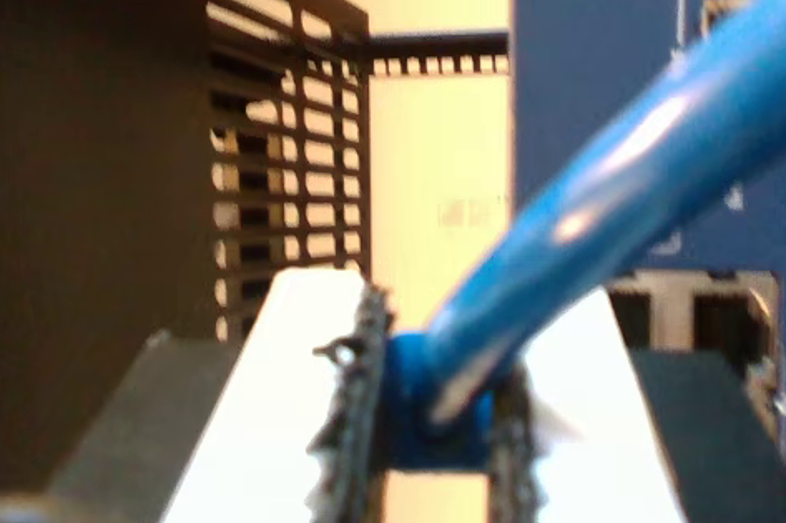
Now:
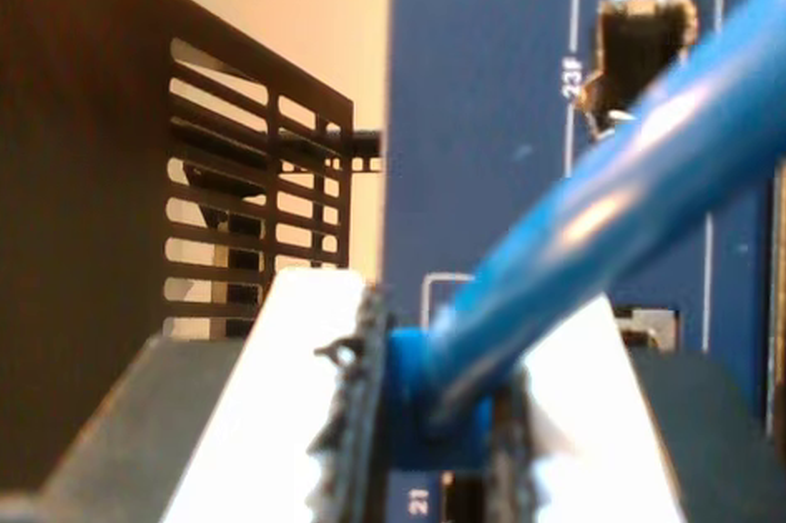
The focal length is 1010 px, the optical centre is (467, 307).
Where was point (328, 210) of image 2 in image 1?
[347, 125]
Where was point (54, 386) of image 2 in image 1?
[123, 313]
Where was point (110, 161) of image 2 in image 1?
[157, 94]
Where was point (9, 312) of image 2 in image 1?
[81, 247]
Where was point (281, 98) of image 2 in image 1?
[303, 13]
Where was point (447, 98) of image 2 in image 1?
[565, 88]
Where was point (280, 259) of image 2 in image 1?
[307, 178]
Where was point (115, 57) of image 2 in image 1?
out of view
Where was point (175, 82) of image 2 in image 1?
[210, 6]
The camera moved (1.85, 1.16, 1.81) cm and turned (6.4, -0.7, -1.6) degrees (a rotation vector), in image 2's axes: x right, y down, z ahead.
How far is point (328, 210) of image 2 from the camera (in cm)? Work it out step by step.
Match in image 1: (347, 125)
Lens distortion: small
Without the rotation = (347, 125) rotated by (-6.4, 0.7, 1.6) degrees = (365, 237)
Shift in x = 365 - 328 = 37 px
Pixels from centre = 365 - 467 = -102 px
Depth = (focal length · move right - pixels from centre · move ahead) / shift = (1010 · 1.85 - (-102) · 1.81) / 37 = (1868.5 - (-184.62)) / 37 = 2053.12 / 37 = 55.5 cm
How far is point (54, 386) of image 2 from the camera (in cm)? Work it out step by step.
Match in image 1: (123, 313)
Lens distortion: small
Without the rotation = (123, 313) rotated by (-6.4, 0.7, 1.6) degrees = (133, 417)
Shift in x = 133 - 54 = 79 px
Pixels from centre = 133 - 467 = -334 px
Depth = (focal length · move right - pixels from centre · move ahead) / shift = (1010 · 1.85 - (-334) · 1.81) / 79 = (1868.5 - (-604.54)) / 79 = 2473.04 / 79 = 31.3 cm
